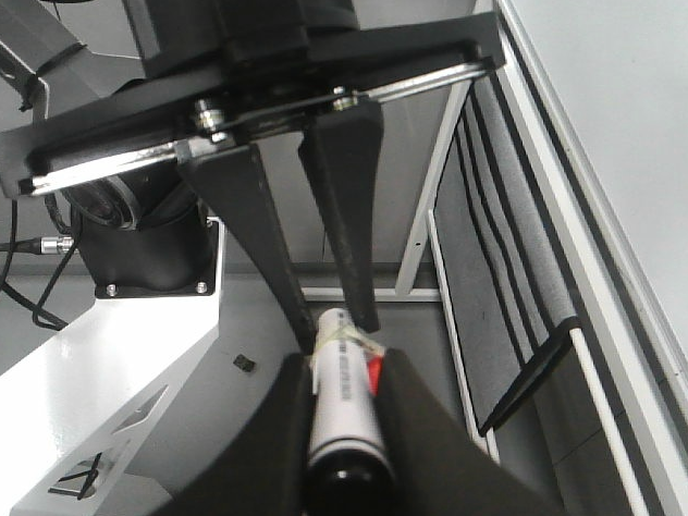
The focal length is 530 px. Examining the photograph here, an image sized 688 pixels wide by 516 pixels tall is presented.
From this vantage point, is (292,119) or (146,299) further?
(146,299)

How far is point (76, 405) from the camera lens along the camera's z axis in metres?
0.43

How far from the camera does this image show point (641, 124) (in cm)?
38.5

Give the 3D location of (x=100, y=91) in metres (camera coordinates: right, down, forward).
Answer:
(-0.145, -0.099, 0.319)

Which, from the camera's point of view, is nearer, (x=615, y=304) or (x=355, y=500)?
(x=355, y=500)

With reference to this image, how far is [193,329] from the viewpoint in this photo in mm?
431

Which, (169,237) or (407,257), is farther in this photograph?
(407,257)

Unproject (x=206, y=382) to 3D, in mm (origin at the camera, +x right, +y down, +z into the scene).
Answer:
(-306, 277, 1197)

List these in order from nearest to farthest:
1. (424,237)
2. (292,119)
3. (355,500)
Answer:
(355,500)
(292,119)
(424,237)

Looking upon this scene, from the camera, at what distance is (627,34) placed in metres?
0.41

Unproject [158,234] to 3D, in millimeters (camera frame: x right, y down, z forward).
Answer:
(-133, -17, 383)

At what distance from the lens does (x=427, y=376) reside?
122.9 centimetres

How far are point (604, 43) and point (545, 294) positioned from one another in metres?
0.23

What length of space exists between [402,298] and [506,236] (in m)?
0.68

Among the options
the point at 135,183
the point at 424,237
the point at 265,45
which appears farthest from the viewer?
the point at 424,237

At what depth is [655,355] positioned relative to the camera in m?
0.37

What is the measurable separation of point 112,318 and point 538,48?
481 millimetres

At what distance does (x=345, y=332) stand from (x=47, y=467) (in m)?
0.40

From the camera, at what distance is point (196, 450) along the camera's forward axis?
3.649ft

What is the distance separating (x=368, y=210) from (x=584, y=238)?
359 millimetres

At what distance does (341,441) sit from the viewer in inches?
3.16

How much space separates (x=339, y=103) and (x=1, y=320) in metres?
1.38

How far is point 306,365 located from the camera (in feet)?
0.34
